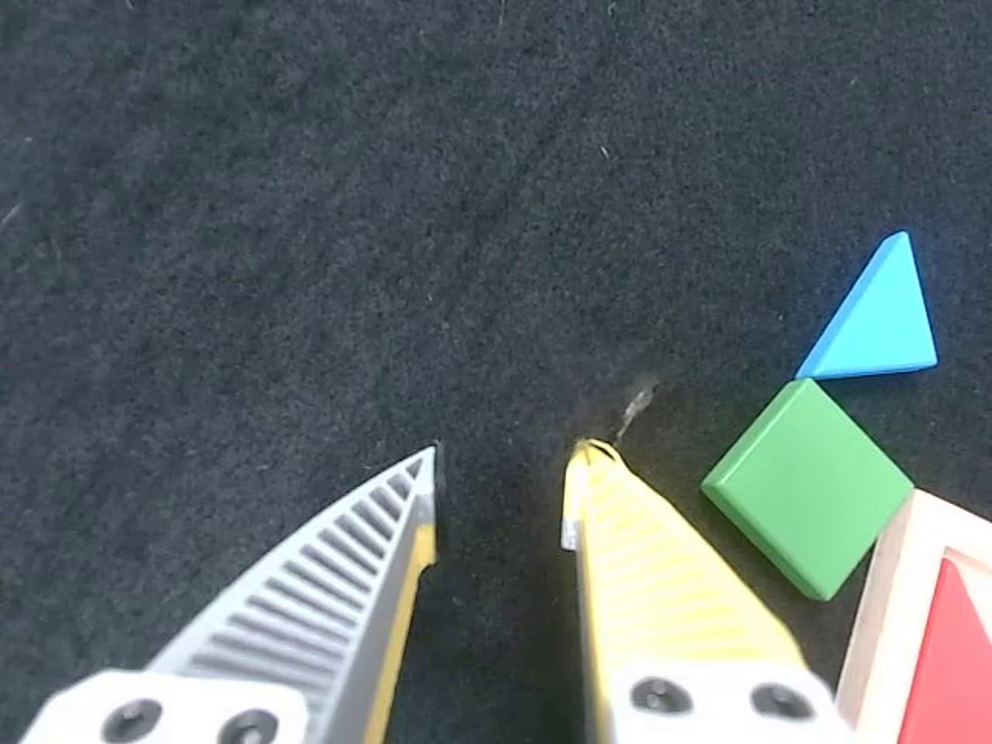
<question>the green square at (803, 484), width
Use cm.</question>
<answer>Around 3.5 centimeters</answer>
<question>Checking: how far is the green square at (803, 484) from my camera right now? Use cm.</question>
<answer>Around 15.1 centimeters</answer>
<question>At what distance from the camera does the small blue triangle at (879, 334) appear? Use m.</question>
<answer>Around 0.162 meters</answer>
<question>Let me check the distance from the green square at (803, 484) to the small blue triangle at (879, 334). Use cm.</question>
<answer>Around 4.1 centimeters</answer>
